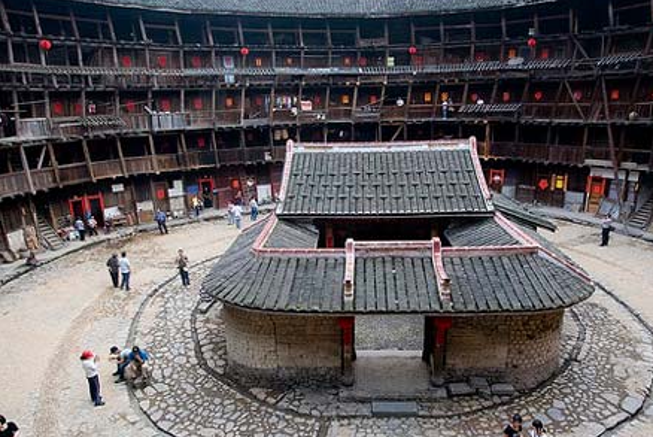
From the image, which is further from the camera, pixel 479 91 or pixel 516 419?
pixel 479 91

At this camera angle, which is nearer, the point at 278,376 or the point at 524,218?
the point at 278,376

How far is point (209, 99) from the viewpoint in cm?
4453

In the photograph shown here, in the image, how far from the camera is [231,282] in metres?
16.2

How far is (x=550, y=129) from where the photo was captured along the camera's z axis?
40231mm

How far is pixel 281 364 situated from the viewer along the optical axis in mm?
16451

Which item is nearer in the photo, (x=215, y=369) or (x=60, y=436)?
(x=60, y=436)

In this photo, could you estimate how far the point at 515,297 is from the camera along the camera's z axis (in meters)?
14.6

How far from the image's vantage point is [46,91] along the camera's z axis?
34.3 metres

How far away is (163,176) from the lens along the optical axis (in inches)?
1645

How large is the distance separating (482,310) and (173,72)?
34097mm

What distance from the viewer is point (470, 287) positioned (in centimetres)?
1515

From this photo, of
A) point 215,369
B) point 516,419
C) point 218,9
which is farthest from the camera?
point 218,9

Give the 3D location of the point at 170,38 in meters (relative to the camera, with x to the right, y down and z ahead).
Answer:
(-12.84, -14.85, 43.50)

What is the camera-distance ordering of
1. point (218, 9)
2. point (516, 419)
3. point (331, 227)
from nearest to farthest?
point (516, 419) < point (331, 227) < point (218, 9)

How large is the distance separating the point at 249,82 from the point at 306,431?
34.4m

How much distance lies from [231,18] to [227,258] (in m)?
32.3

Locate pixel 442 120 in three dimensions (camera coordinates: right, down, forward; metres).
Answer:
(9.84, -8.29, 43.37)

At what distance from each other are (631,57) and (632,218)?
1084 cm

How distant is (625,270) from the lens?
26.6 m

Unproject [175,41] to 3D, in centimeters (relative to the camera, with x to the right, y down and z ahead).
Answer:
(-1249, -1464, 4357)

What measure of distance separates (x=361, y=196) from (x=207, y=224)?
21.6m

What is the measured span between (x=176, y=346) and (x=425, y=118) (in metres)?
31.6
